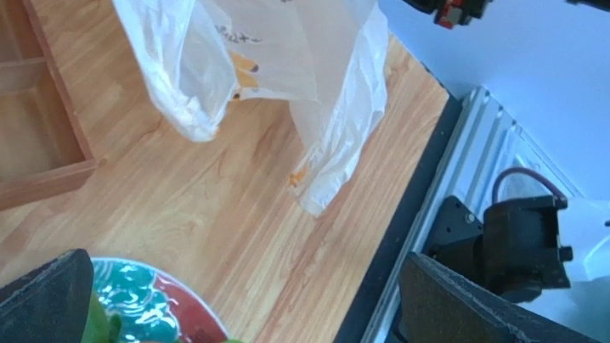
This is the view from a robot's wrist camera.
How far does the camera sit from the plate located at column 188, row 328?
=> 408 mm
How far does the camera sit from the point at column 327, row 247?
=> 544 mm
How far does the camera sit from the point at column 130, row 202?
=> 437 mm
How far does the camera sit from the point at column 578, row 307?
=> 736 mm
How far does the camera sit from the point at column 172, row 131?
=> 485 mm
How far does the camera sit from the point at column 592, row 288?
=> 772 mm
What's the range from the camera to the point at column 534, row 294?
=> 511 mm
What's the camera's distance to the point at column 185, row 160?
=> 482 mm
